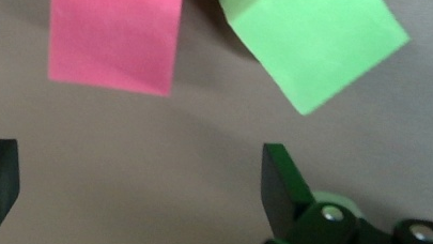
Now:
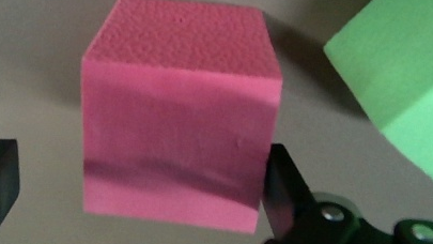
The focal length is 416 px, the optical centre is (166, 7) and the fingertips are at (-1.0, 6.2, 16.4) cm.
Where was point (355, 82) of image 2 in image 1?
[228, 6]
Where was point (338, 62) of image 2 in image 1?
out of view
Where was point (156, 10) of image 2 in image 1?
out of view
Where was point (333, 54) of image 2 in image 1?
out of view
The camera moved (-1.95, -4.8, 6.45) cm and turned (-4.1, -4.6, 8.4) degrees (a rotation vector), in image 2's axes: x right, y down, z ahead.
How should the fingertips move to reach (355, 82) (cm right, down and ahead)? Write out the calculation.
Match in image 1: (228, 6)
Lens distortion: small
Corrected for the turn = (228, 6) rotated by (4.1, 4.6, -8.4) degrees = (260, -36)
Parallax in y = -36 - 82 = -118 px
Pixels from centre = -36 - 7 = -43 px
Depth = (focal length * move down - pixels from centre * move ahead) / parallax = (416 * (-4.8) - (-43) * 6.45) / (-118) = (-1996.8 - (-277.35)) / (-118) = -1719.45 / (-118) = 14.6 cm
Right of the camera = (x - centre x) * depth / focal length = (355 - 166) * 14.6 / 416 = 6.6 cm
Down from the camera = (y - centre y) * depth / focal length = (82 - 7) * 14.6 / 416 = 2.6 cm
From the fingertips = (right, down, depth) - fingertips = (6.6, 2.6, 14.6) - (-1.0, 6.2, 16.4) = (7.6, -3.6, -1.8) cm
Between the fingers? no
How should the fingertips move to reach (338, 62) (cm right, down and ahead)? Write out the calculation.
Match in image 1: out of view, so can't triangulate
Depth ~ 16.1 cm
Right of the camera = (x - centre x) * depth / focal length = (338 - 166) * 16.1 / 416 = 6.7 cm
Down from the camera = (y - centre y) * depth / focal length = (62 - 7) * 16.1 / 416 = 2.1 cm
From the fingertips = (right, down, depth) - fingertips = (6.7, 2.1, 16.1) - (-1.0, 6.2, 16.4) = (7.7, -4.1, -0.3) cm
Between the fingers? no
